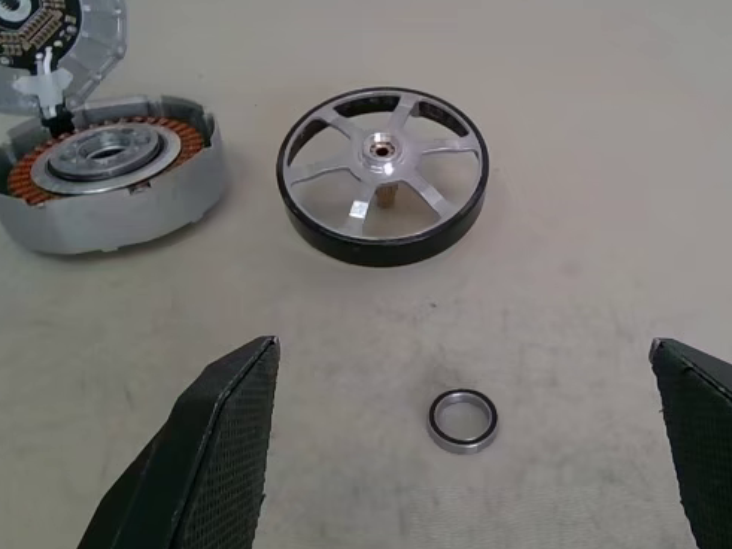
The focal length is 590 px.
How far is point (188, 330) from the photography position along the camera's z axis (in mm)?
208

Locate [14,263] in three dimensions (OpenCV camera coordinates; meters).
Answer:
(-0.140, -0.005, 0.244)

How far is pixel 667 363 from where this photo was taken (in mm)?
95

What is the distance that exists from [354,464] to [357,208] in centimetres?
9.5

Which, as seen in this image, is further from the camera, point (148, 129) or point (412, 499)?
point (148, 129)

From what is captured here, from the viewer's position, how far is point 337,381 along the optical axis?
0.611ft

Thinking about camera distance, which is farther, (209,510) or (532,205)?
(532,205)

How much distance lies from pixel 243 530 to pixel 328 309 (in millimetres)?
131

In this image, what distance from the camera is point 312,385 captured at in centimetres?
18.6

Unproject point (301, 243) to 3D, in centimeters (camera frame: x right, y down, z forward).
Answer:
(-2.5, -1.2, 24.0)

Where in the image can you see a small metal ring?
[465, 422]

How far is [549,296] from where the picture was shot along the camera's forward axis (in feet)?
0.674

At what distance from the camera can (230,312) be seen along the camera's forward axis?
0.214 metres

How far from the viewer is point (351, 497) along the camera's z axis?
157mm

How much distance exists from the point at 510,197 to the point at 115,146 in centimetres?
16.9

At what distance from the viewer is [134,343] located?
20.6 cm

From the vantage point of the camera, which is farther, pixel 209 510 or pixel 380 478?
pixel 380 478

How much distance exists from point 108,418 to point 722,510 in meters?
0.165
